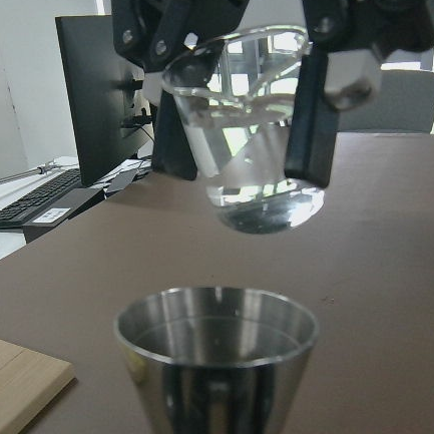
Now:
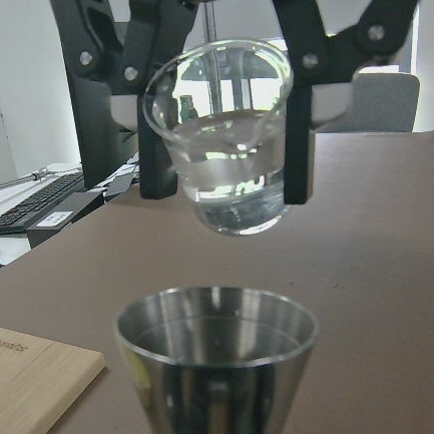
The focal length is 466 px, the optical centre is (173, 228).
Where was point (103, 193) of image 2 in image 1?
[104, 190]
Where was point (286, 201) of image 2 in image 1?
moved
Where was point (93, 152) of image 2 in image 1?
[91, 150]
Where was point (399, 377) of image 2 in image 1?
[380, 403]
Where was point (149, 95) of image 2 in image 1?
moved
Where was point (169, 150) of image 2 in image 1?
moved
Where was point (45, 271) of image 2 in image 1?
[31, 271]
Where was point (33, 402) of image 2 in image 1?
out of view
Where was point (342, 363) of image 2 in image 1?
[321, 385]
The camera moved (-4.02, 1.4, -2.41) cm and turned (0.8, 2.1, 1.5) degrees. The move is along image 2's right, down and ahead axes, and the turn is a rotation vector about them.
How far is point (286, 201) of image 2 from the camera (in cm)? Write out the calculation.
Match in image 1: it moved, so can't triangulate
Estimated depth ~ 18.9 cm
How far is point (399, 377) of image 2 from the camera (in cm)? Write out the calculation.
Match in image 1: (380, 403)
Lens distortion: small
Without the rotation = (380, 403) rotated by (-0.8, -2.1, -1.5) degrees = (365, 402)
Disparity in x = 365 - 399 = -34 px
Pixels from centre = 365 - 173 = 192 px
Depth = (focal length * move right - pixels from centre * move ahead) / disparity = (466 * (-4.02) - 192 * (-2.41)) / (-34) = (-1873.32 - (-462.72)) / (-34) = -1410.6 / (-34) = 41.5 cm
